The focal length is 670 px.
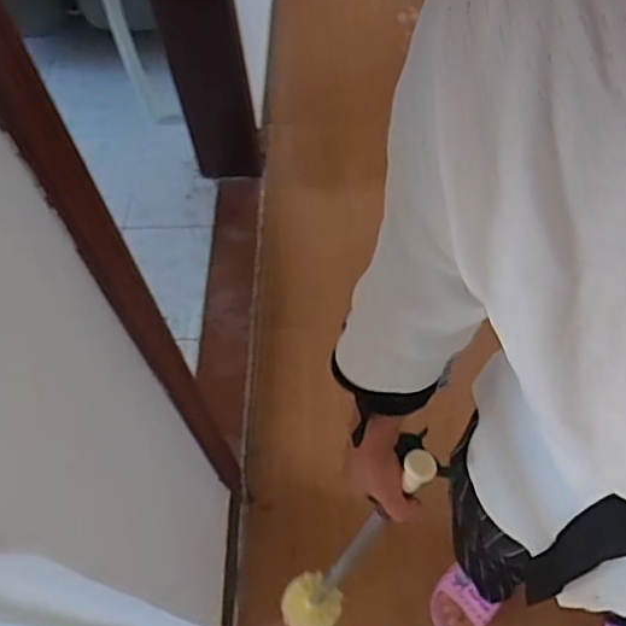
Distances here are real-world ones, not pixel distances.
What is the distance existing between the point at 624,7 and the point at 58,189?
1.331 feet

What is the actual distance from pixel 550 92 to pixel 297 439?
44.91 inches

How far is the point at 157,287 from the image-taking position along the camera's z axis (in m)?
1.405

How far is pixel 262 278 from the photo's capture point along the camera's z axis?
1.466 m

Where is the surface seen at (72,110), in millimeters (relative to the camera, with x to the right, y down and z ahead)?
(-542, -460, 1545)

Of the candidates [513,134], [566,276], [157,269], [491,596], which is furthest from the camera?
[157,269]

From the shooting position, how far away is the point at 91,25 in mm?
1554

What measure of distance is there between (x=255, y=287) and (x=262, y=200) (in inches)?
7.61

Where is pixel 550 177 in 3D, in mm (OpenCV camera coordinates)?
(80, -45, 221)

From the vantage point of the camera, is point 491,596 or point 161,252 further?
point 161,252

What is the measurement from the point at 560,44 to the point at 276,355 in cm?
123.4

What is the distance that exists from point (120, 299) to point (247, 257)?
849 millimetres

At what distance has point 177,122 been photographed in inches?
63.91

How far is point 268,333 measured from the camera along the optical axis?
144.6cm

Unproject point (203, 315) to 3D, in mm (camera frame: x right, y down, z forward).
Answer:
(-224, 4, 1397)

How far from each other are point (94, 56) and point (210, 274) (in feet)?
2.091

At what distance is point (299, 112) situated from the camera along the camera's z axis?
1.652 m

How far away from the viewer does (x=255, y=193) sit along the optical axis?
1.488 metres

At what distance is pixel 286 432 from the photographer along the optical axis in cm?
129.7

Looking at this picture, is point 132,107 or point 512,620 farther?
point 132,107

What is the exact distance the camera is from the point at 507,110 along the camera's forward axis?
212 millimetres

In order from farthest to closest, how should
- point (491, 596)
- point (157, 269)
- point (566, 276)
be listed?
point (157, 269) > point (491, 596) > point (566, 276)
